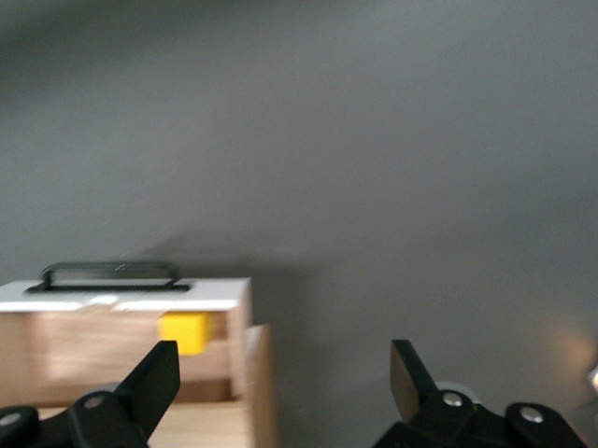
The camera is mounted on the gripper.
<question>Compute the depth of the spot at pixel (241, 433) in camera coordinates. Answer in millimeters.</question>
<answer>The spot at pixel (241, 433) sits about 451 mm away.</answer>
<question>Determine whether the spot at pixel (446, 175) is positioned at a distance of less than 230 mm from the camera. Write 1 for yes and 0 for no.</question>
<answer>0</answer>
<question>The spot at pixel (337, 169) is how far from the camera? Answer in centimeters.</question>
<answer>I'd estimate 56.5 cm.</answer>
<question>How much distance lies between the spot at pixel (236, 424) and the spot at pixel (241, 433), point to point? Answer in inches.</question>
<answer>The distance is about 0.6 in.</answer>
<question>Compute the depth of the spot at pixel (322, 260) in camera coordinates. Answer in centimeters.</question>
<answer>It's about 59.5 cm away.</answer>
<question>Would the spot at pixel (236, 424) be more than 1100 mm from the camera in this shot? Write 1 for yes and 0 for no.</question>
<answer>0</answer>
